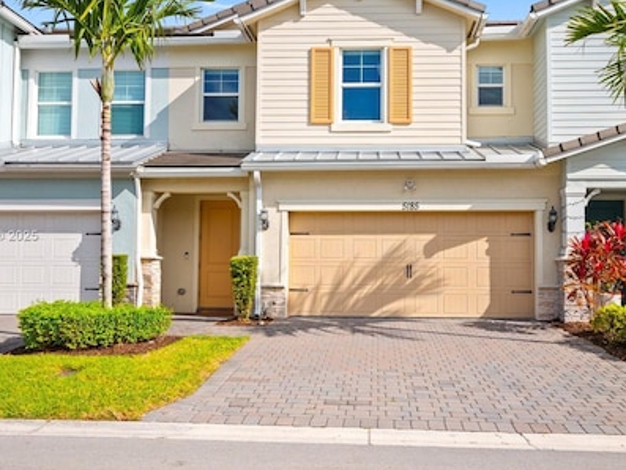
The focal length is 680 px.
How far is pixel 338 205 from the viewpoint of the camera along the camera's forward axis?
47.3 ft

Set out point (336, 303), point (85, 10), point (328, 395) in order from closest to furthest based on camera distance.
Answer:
point (328, 395) → point (85, 10) → point (336, 303)

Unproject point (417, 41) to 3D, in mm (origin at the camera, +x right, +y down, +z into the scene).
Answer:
(2322, -4299, 14966)

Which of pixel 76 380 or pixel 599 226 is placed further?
pixel 599 226

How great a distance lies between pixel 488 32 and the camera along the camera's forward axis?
1584 cm

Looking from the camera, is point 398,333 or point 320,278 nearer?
point 398,333

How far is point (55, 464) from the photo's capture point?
5.67 meters

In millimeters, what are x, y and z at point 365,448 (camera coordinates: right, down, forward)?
(478, 1951, 6153)

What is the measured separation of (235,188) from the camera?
48.8 ft

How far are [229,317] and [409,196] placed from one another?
184 inches

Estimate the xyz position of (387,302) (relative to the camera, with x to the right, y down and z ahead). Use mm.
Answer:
(1589, 1431, 14373)

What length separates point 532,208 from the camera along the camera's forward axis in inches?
553

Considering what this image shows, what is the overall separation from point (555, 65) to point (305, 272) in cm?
718

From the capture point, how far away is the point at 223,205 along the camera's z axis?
1646 cm

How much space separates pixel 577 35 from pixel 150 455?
9052mm

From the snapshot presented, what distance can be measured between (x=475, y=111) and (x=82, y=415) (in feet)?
38.5

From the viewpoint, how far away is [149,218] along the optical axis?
49.2 ft

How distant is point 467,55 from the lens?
16.0 metres

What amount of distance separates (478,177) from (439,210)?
42.5 inches

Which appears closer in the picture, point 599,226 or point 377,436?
point 377,436

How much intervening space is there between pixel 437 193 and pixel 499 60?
4.16 metres

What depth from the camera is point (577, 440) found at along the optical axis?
6.39m

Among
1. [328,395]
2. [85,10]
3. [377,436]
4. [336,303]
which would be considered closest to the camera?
[377,436]
